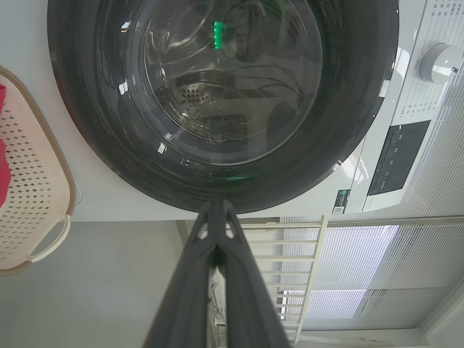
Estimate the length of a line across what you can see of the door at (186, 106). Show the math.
True span ≈ 46.2 cm
Opposite edges: (65, 106), (379, 106)
Span in the image = 379 - 65 = 314 px
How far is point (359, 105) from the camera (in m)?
0.329
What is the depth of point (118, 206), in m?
0.514
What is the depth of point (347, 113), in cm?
34.2
